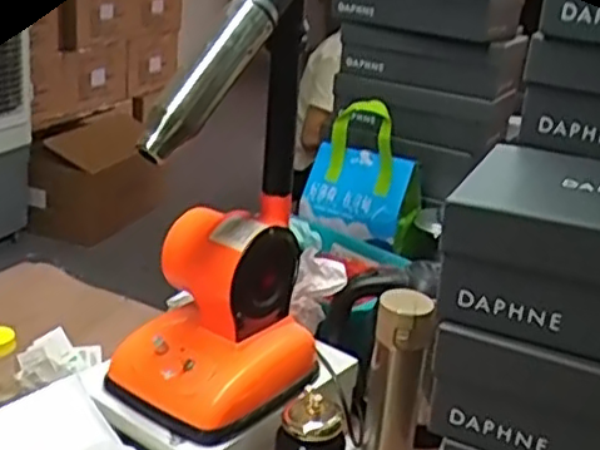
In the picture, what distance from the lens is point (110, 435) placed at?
0.87 metres

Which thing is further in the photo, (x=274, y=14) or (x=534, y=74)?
(x=274, y=14)

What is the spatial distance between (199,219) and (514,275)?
17.67 inches

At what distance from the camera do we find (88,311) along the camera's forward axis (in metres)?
1.25

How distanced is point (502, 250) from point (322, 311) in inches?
20.91

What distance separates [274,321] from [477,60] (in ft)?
1.90

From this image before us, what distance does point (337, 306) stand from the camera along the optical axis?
1.06 m

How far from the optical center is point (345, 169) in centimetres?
134.8

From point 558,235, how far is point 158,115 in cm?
39.2

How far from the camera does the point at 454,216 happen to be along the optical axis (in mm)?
567

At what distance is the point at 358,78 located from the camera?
1340 millimetres

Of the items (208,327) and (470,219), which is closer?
(470,219)

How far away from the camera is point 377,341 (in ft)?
3.13

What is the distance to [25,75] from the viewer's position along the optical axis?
2.77 metres

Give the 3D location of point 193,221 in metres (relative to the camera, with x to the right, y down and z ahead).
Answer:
(-0.123, -0.004, 0.932)

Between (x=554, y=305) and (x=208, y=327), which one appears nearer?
(x=554, y=305)

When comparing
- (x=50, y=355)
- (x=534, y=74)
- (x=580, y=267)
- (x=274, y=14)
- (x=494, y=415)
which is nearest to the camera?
(x=580, y=267)

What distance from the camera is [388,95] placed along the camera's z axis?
1327 mm

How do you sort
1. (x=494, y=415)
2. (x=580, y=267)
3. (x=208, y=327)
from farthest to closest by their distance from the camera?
(x=208, y=327) > (x=494, y=415) > (x=580, y=267)

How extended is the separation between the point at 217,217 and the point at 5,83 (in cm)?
206.7

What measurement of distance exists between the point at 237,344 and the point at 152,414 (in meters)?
0.12

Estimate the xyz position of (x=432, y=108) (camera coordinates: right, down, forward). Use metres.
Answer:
(0.217, -0.190, 1.316)

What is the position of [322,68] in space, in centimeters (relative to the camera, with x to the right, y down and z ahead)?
(5.7, -39.8, 204.4)
